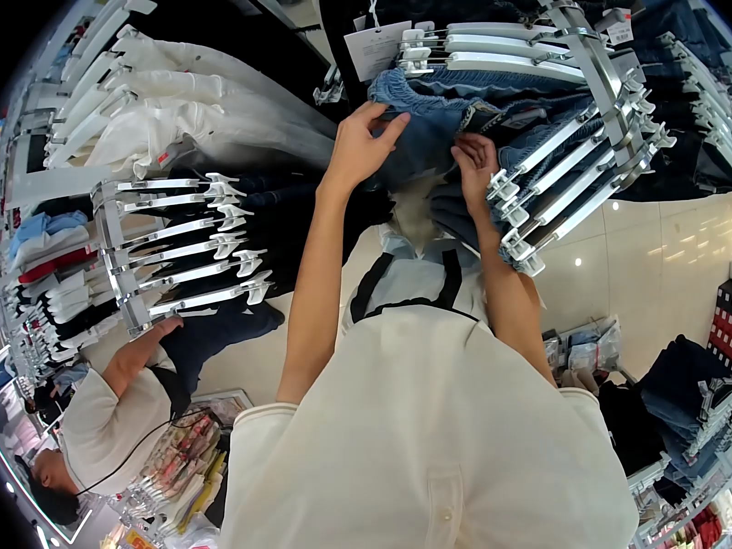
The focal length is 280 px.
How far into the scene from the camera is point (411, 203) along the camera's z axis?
4.299 ft

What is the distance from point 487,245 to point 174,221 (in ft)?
1.749

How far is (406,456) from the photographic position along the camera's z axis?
0.616ft

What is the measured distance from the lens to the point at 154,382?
2.152 ft

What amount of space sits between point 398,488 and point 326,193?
32.5cm

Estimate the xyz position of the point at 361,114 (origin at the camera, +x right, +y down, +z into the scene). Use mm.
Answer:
(-9, -202, 313)

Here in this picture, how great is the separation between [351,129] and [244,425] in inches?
14.85

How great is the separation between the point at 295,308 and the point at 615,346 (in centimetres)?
183.2

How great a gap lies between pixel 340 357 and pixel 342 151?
254mm

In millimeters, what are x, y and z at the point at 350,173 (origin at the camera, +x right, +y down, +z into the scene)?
(-21, -125, 334)

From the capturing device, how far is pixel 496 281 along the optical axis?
1.299ft

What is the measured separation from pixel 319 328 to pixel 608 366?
1.952 m

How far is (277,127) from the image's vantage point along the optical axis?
42.5cm

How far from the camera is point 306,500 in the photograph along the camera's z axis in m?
0.166

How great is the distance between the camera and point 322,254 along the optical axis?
355 mm

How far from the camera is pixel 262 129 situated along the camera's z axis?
0.367 meters

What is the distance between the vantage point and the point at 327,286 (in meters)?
0.362

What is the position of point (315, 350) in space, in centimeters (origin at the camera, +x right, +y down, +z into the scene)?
(-6.5, 9.6, 34.4)
